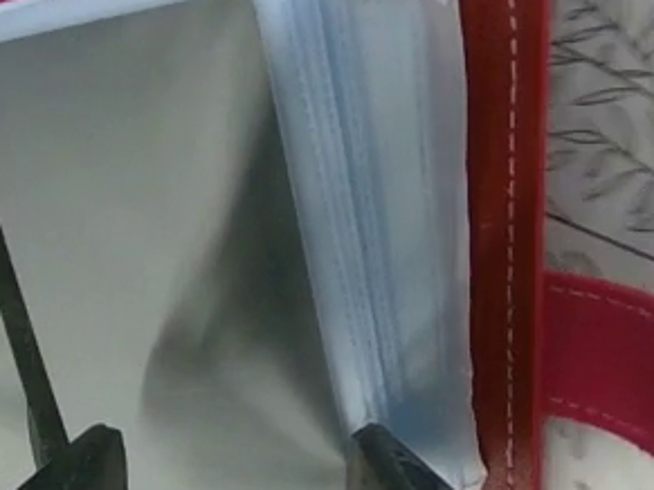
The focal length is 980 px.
how far between the red cover located at (502,221) and the point at (37,221)
Tell me briefly.
About 7.3 cm.
how far between the point at (623,311) and the grey cards located at (144,246)
Tell me briefly.
About 7.0 cm.
how far between the point at (356,205) and the point at (567,457)
Tell me briefly.
About 4.9 cm.
